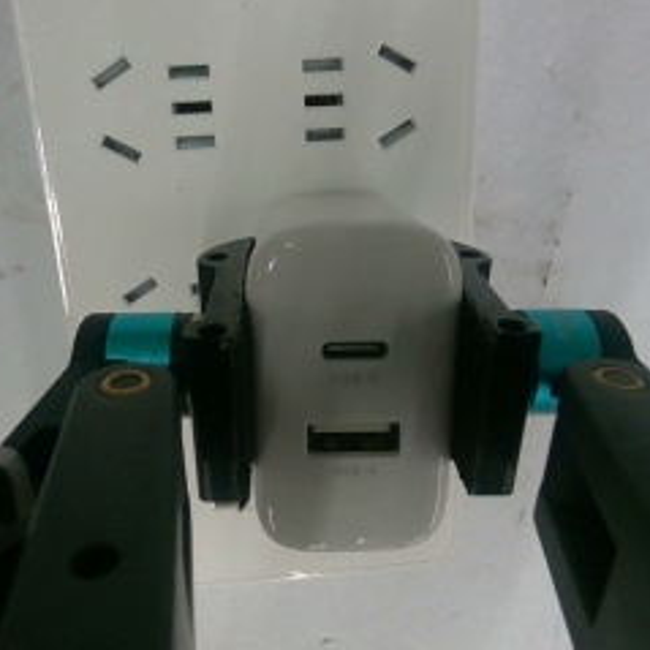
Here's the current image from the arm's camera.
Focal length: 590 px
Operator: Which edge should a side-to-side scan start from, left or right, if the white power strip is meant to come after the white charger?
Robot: right
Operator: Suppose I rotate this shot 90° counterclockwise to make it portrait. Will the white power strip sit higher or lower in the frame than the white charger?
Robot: lower
